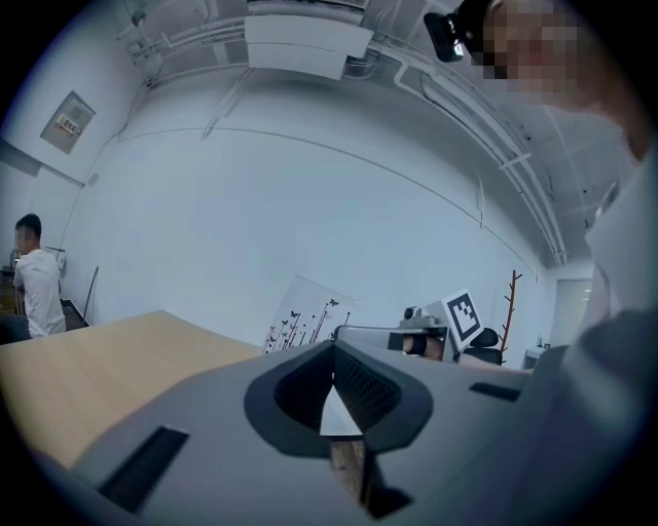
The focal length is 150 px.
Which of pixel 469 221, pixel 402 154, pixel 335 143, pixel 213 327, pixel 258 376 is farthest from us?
pixel 469 221

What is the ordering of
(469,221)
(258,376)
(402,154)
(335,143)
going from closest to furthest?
(258,376), (335,143), (402,154), (469,221)

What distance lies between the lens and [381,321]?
3.020ft

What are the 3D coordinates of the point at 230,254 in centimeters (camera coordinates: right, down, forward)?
(-55.6, -5.4, 78.3)

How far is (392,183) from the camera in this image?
985mm

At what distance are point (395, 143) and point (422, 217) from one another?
25.87 inches

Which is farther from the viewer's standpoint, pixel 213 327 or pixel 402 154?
pixel 402 154

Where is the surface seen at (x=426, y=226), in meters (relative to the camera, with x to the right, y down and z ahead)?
(0.705, -0.275, 1.017)

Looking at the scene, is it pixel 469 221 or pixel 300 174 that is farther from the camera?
pixel 469 221

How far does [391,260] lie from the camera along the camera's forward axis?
949mm

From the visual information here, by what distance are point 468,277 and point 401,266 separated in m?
0.755

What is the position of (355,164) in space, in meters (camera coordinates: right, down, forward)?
(0.170, -0.674, 0.942)

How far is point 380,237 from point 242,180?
3.068 feet

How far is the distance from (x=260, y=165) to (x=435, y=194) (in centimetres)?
131.1

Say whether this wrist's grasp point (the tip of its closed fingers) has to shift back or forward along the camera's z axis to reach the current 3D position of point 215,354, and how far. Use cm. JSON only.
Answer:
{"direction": "forward", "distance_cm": 44.6}

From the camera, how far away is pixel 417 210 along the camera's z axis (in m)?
1.012

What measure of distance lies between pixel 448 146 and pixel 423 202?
3.166 feet

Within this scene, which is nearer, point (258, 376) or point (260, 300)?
point (258, 376)

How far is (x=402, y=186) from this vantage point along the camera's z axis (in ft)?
3.280

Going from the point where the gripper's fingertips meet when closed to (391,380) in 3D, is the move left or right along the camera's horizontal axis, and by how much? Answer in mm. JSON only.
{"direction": "right", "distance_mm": 21}

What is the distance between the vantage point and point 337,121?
0.940m

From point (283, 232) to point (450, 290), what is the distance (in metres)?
1.289

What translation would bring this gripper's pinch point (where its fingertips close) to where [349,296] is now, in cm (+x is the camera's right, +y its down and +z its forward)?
(10.3, 13.7, 78.0)

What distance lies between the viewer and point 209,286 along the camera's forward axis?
0.751 metres

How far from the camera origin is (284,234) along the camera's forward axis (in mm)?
841

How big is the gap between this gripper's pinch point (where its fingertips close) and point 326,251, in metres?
0.780

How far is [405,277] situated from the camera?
3.159 feet
